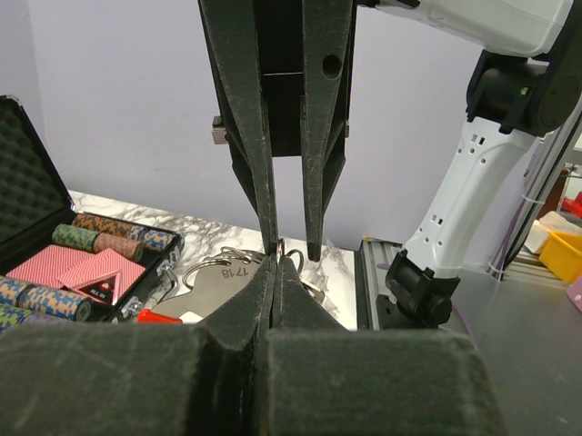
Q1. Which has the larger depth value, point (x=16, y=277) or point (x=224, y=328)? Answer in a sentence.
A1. It would be point (x=16, y=277).

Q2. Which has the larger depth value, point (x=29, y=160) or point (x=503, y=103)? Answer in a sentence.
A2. It would be point (x=29, y=160).

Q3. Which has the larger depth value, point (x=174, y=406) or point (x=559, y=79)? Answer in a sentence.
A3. It would be point (x=559, y=79).

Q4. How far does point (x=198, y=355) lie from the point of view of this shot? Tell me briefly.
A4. Around 3.9 cm.

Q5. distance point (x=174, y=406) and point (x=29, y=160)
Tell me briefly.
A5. Somewhere around 70.9 cm.

